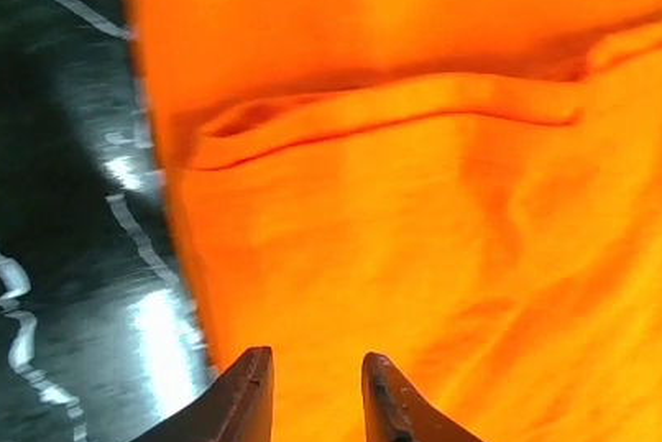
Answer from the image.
### How much left-right adjustment before the fingers are lined up with the orange cloth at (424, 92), in cm? Answer in JSON. Positive means right.
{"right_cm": 3.0}

### How far forward, along the gripper's axis, is the orange cloth from the tips of the jaws, in cm? Answer in JSON.
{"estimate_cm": 8.2}

